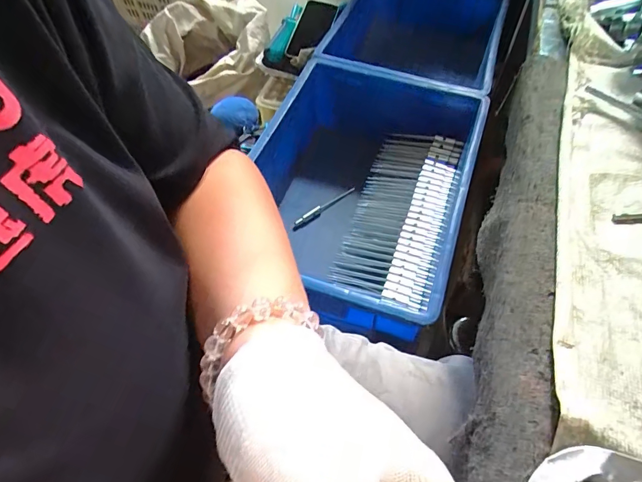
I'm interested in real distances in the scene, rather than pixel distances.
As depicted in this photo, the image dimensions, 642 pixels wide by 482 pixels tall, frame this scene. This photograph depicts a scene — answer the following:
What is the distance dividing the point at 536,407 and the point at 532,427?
12 mm

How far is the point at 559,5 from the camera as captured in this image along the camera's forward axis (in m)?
0.46

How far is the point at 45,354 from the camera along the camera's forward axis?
0.516 ft

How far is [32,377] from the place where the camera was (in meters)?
0.15

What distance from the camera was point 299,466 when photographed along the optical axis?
132 millimetres

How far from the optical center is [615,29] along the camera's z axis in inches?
17.00

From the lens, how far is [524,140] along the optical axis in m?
0.34

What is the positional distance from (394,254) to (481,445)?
364mm

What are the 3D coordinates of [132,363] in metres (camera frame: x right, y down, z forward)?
(-0.081, 0.053, 0.184)

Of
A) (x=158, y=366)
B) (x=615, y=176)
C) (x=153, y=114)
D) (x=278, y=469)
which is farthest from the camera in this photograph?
(x=615, y=176)

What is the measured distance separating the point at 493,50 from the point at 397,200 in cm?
73.3

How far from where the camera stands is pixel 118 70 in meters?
0.21

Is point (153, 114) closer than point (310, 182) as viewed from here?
Yes

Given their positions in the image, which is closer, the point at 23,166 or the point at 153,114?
the point at 23,166

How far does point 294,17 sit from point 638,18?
0.63 metres

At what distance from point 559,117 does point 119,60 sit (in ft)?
1.11

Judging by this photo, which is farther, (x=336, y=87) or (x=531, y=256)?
(x=336, y=87)

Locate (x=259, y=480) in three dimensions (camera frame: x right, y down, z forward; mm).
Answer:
(-19, 76, 133)

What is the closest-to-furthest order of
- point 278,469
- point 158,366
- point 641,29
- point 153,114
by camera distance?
point 278,469, point 158,366, point 153,114, point 641,29

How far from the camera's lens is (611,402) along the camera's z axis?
0.709 ft

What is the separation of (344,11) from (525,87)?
0.73 meters

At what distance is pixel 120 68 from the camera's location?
0.707ft

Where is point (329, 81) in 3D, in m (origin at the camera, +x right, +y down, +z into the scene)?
(0.017, -0.264, 0.686)
